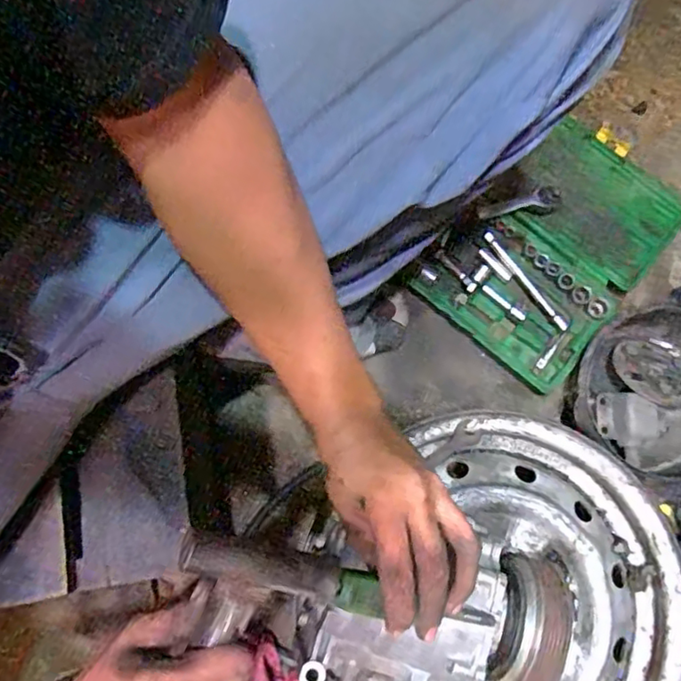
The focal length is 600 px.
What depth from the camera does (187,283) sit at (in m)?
0.426

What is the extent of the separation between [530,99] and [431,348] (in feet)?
1.263

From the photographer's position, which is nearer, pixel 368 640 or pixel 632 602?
pixel 368 640

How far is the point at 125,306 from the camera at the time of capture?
412mm

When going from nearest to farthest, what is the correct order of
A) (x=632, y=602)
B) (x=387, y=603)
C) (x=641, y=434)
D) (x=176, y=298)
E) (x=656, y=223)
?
(x=387, y=603) < (x=176, y=298) < (x=632, y=602) < (x=641, y=434) < (x=656, y=223)

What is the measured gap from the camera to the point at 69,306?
0.399 m

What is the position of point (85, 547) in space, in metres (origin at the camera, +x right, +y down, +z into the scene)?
(-0.208, 0.170, 0.503)

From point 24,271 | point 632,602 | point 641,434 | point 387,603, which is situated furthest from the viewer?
point 641,434

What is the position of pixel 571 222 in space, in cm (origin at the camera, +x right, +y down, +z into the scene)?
(28.8, -14.6, 73.6)

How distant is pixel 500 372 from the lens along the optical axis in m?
0.712

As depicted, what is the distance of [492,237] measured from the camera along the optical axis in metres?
0.724

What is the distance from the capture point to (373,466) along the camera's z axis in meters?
0.388

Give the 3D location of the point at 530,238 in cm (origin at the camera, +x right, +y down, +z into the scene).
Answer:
(23.4, -12.5, 72.9)

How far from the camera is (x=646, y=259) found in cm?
72.8

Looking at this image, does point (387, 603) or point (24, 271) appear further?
point (24, 271)

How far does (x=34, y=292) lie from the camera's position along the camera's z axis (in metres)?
0.394

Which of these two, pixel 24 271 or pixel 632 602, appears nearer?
pixel 24 271

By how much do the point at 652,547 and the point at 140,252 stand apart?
51.7 centimetres

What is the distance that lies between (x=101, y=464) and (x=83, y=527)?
0.174ft

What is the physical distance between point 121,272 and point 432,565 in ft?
0.886

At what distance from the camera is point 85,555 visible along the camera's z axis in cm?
50.1

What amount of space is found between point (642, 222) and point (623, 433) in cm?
27.4

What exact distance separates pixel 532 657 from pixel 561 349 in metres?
0.368
